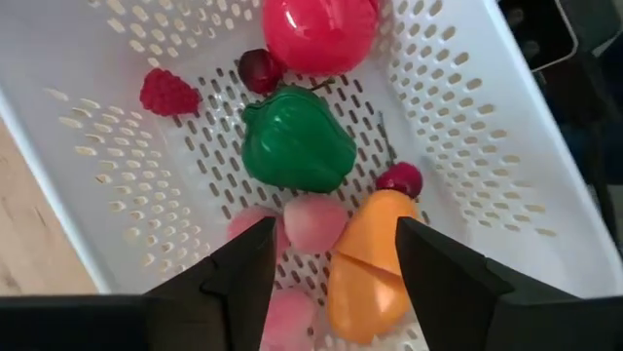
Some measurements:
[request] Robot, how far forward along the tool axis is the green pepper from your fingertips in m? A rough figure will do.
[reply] Around 0.04m
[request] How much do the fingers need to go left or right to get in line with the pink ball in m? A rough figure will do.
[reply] 0.01m left
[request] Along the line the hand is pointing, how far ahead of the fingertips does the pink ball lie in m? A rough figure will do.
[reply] Around 0.04m
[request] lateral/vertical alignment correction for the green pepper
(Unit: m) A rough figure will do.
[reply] 0.02m left; 0.02m up
